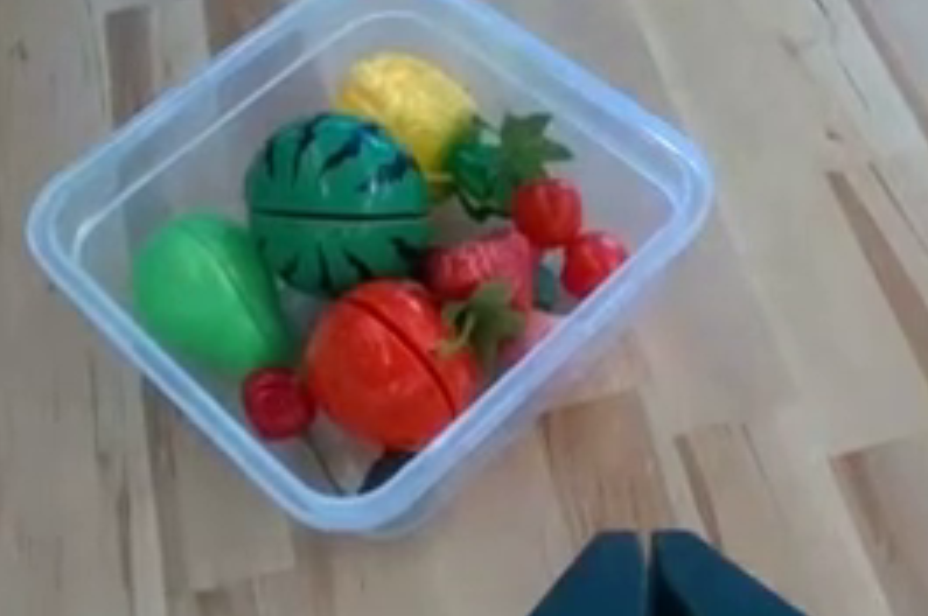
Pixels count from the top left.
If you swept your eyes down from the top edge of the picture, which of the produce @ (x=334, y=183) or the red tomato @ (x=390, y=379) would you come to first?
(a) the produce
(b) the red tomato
a
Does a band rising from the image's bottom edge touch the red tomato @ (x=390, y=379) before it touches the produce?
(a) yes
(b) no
a
